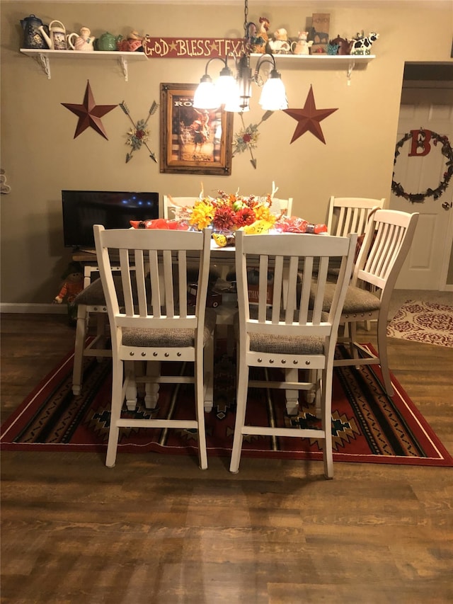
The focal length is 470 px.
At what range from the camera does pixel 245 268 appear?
1794 mm

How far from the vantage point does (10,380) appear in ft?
9.09

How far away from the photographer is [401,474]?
2016mm

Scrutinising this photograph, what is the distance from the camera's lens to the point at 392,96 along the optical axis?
11.7ft

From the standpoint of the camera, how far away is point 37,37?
11.2 feet

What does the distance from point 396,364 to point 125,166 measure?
8.32ft

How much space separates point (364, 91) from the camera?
3.57 meters

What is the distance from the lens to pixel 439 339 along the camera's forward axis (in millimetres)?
3602

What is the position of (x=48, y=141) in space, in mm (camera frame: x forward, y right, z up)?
(3729, -1416, 1272)

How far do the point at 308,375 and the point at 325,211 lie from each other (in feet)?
5.48

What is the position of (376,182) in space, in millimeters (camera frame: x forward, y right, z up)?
(3732, 1197, 952)

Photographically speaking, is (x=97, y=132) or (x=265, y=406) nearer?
(x=265, y=406)

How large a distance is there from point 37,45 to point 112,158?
92 centimetres

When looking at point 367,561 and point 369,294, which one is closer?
point 367,561

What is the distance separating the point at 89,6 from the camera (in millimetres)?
3482

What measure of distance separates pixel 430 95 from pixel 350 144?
5.19ft

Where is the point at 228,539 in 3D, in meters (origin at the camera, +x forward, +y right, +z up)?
(1.63, 0.01, -0.83)

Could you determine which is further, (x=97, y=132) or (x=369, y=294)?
(x=97, y=132)

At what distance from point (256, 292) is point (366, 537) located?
1240 mm

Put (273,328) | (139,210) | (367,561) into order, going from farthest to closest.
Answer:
1. (139,210)
2. (273,328)
3. (367,561)

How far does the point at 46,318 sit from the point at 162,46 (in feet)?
7.66

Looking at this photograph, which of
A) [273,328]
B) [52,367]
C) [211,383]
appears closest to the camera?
[273,328]

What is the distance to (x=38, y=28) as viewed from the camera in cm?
340
